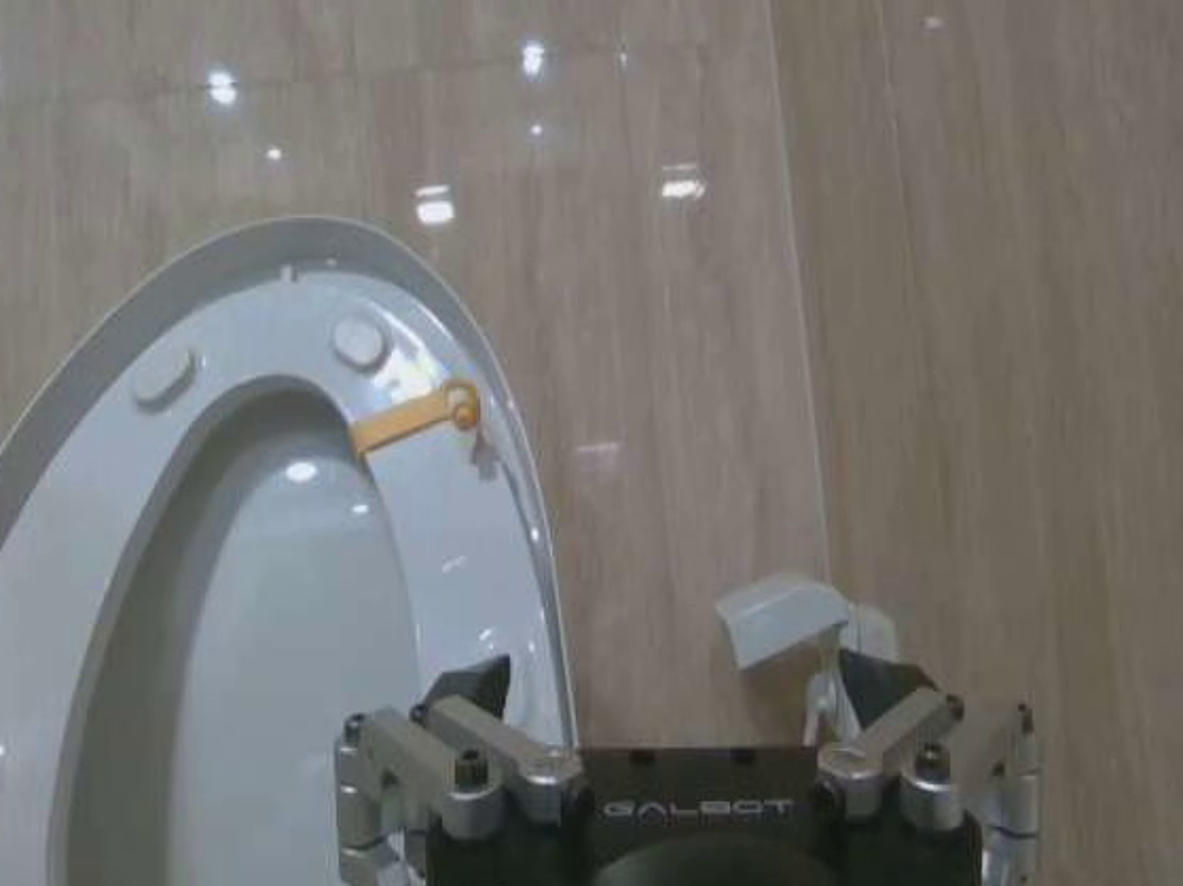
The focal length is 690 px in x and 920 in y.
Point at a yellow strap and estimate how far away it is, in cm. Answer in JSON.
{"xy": [456, 402], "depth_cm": 45.0}
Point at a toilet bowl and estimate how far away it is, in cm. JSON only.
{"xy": [261, 517], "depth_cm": 47.6}
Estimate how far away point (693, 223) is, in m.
0.783
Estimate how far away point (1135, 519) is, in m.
0.360
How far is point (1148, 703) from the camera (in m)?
0.362
